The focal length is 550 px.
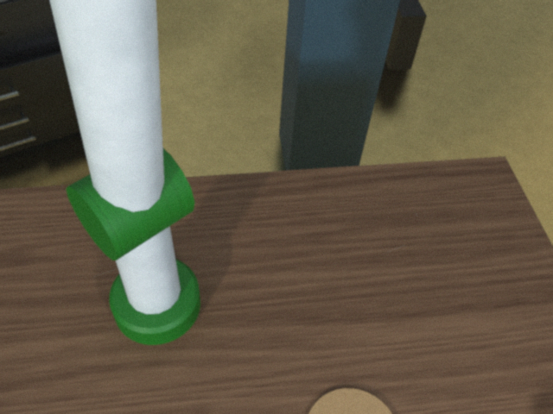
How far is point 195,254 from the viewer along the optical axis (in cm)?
65.0

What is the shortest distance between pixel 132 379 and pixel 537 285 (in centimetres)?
46.6

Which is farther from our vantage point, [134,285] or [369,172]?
[369,172]

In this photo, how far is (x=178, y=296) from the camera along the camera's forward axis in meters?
0.574

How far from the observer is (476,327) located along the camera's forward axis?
609 mm

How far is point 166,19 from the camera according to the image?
220.1 cm

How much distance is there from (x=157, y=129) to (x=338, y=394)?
0.330m

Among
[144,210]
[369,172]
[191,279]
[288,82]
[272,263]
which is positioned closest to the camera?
[144,210]

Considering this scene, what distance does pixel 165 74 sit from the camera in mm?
1987

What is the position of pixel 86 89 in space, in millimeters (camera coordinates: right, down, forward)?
(-109, -68, 318)

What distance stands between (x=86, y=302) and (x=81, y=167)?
1175mm

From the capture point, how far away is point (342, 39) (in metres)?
1.316

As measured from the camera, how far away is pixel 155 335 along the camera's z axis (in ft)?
1.830

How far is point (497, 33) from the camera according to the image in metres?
2.257

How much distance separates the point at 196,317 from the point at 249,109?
1.380 m

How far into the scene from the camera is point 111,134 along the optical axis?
348 mm

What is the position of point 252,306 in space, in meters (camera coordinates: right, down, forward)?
(-0.026, 0.110, 0.611)

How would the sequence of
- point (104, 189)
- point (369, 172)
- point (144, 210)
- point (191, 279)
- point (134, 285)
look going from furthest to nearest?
point (369, 172), point (191, 279), point (134, 285), point (144, 210), point (104, 189)

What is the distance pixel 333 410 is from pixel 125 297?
9.43 inches

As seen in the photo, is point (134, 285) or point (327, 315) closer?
point (134, 285)

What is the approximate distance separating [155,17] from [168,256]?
0.841 feet

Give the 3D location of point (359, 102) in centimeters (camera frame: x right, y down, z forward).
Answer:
(22.1, -28.1, 148.1)

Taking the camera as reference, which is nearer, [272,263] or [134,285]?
[134,285]
